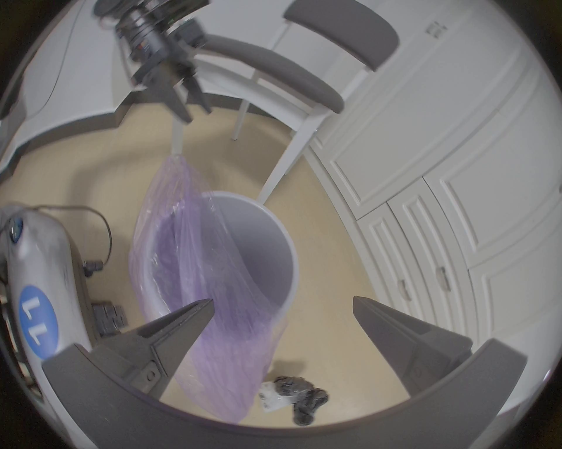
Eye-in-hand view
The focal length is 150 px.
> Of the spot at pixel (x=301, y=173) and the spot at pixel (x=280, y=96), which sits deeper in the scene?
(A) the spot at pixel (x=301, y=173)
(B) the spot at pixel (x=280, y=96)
A
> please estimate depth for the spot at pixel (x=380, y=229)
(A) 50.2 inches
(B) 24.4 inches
B
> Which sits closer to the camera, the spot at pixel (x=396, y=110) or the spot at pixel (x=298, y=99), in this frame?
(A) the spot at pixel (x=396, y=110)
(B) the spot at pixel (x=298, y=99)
B
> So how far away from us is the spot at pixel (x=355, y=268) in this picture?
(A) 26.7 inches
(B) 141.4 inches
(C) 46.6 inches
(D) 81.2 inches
A
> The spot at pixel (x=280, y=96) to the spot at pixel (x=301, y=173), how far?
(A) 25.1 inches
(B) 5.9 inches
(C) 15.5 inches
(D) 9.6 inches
A
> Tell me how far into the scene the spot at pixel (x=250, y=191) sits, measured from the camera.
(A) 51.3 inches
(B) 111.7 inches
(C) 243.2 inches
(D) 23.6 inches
D
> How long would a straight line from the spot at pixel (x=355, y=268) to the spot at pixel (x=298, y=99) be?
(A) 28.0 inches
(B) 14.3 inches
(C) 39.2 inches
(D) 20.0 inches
A
